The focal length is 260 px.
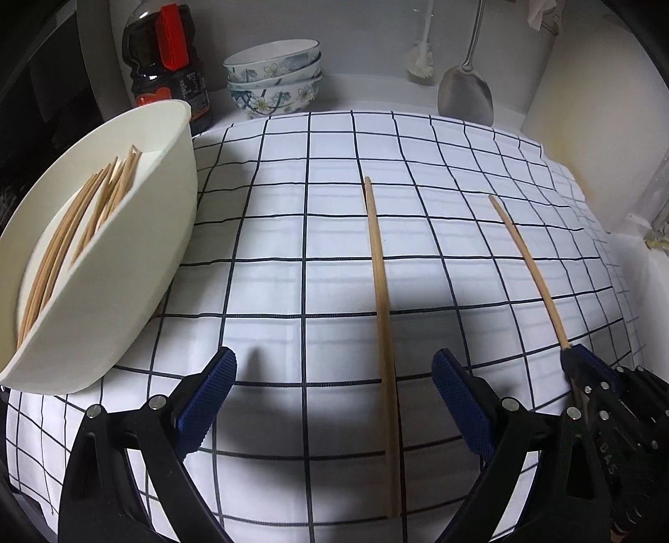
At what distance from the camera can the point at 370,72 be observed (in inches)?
11.40

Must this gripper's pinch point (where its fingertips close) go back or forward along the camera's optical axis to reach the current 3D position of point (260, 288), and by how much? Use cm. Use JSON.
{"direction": "forward", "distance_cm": 1.9}

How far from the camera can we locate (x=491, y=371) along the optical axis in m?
0.125

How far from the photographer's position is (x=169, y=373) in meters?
0.117

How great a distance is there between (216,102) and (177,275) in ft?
0.985

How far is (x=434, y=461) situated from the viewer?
0.100m

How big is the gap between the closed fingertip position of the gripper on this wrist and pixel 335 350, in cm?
0.3

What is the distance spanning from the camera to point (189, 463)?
92 mm

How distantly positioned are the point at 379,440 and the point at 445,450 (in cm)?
3.7

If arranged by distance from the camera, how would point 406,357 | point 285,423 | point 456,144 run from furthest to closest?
point 456,144 > point 406,357 > point 285,423

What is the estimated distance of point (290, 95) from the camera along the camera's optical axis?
224mm

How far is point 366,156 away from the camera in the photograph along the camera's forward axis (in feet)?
0.740

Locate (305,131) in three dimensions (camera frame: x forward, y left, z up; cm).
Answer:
(23.0, 2.9, 15.1)

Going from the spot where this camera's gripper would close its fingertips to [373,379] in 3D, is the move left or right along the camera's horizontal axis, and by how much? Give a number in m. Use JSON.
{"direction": "right", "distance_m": 0.020}

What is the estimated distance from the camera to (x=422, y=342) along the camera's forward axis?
0.135 metres

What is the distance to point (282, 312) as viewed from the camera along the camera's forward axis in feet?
0.466

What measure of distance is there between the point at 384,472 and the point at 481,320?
10.6cm

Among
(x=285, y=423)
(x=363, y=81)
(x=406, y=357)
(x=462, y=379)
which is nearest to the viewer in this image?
(x=462, y=379)

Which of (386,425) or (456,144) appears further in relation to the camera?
(456,144)

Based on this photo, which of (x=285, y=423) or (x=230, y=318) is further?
(x=230, y=318)

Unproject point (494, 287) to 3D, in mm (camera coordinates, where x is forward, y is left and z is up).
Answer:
(156, -112, -6)

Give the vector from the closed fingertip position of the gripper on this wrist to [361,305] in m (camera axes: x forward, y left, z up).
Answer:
(0.016, -0.016, 0.019)

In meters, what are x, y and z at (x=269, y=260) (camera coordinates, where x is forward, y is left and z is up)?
(0.160, 0.042, 0.012)

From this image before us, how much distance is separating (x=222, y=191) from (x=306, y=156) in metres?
0.084

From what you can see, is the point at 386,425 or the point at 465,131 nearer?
the point at 386,425

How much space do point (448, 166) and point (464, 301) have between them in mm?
156

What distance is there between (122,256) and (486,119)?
410 millimetres
